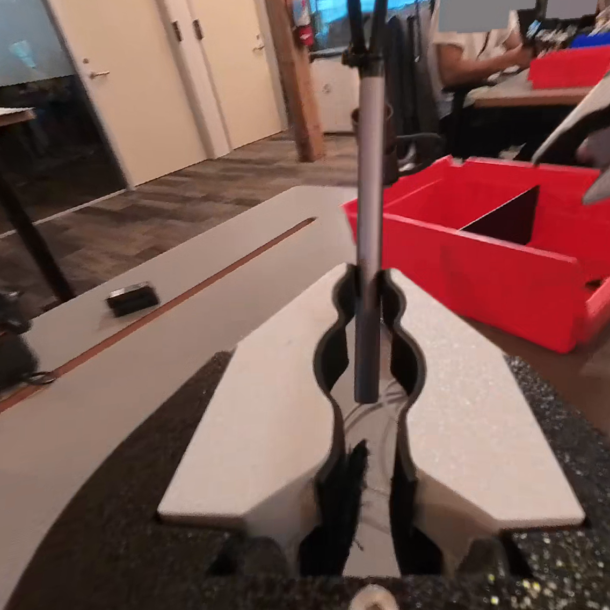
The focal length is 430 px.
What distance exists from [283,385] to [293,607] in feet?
0.139

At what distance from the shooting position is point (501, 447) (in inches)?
2.73

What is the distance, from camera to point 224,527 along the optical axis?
6.4cm

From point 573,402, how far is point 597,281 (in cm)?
19.7

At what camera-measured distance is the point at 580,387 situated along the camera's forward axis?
0.329 meters

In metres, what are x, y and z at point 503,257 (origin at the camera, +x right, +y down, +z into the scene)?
(0.175, -0.041, 0.355)

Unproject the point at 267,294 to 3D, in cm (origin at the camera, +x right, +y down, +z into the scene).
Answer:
(-4.1, -1.2, 57.7)

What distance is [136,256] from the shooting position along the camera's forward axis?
9.074 feet

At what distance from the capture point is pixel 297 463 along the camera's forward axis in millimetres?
71

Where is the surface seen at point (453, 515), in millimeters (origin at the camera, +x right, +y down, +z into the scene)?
(24, 33, 64)

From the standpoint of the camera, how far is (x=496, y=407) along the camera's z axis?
77 mm

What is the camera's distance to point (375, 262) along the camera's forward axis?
0.458 ft

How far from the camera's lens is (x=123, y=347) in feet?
1.777

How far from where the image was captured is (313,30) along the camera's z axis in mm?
4970
